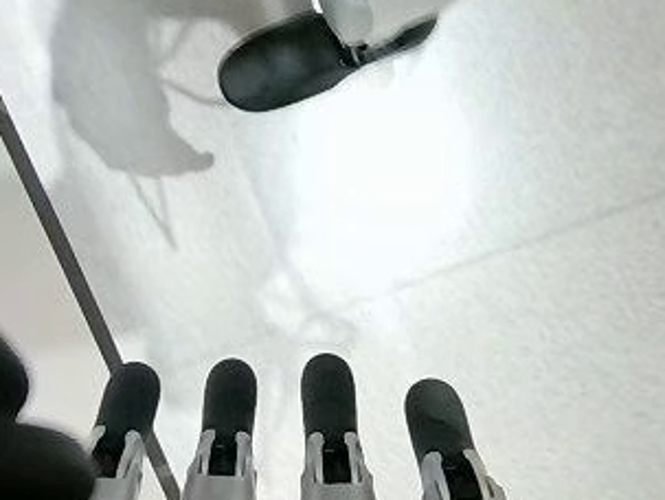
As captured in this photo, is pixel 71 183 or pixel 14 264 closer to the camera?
pixel 14 264

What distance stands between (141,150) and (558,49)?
0.373m

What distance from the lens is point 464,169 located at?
0.619 m

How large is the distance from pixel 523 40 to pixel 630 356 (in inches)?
12.44

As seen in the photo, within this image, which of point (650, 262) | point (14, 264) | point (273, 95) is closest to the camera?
point (14, 264)

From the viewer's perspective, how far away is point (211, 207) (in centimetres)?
59.1

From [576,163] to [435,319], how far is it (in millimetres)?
186

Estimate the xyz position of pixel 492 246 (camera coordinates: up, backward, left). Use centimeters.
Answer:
(0.2, -63.4, -14.6)

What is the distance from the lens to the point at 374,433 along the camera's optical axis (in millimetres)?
651

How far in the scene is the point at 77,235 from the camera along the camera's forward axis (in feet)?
1.888

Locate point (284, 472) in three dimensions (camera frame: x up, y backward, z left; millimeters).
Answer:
(-225, -645, 48)

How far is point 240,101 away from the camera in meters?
0.545

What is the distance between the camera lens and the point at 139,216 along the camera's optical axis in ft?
1.909

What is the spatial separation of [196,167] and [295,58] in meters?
0.132

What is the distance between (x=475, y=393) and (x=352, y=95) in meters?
0.310

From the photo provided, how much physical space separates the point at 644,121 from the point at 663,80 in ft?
0.123

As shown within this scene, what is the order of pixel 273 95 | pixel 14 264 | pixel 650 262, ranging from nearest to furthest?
pixel 14 264 < pixel 273 95 < pixel 650 262

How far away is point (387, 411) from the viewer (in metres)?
0.648

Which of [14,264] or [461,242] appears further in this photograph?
[461,242]

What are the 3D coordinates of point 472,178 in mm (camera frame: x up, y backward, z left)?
(63, -621, -125)

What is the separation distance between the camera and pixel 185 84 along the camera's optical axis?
56.9 centimetres

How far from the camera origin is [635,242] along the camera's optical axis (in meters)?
0.652

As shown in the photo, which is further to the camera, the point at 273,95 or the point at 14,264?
the point at 273,95
